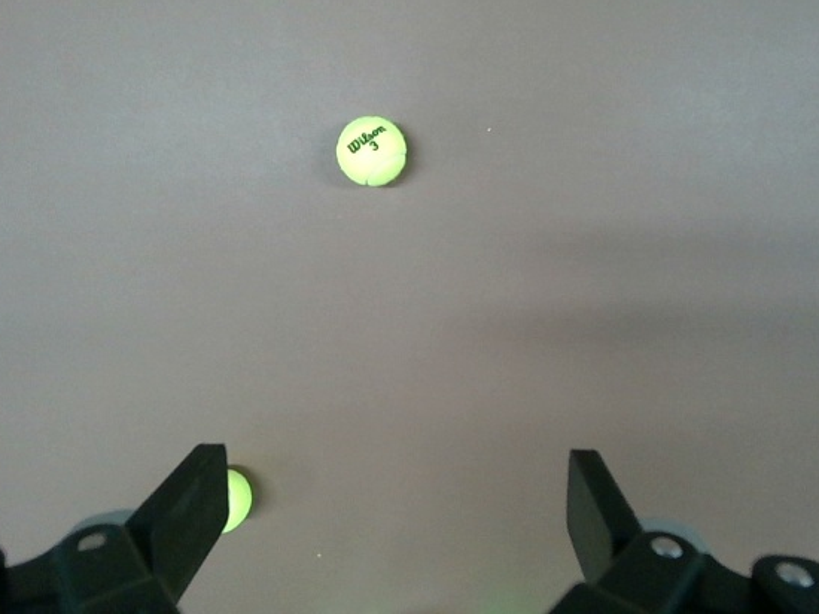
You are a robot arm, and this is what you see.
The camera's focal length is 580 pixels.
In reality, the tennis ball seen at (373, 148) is 7 centimeters wide.
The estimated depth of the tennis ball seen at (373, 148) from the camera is 55 centimeters.
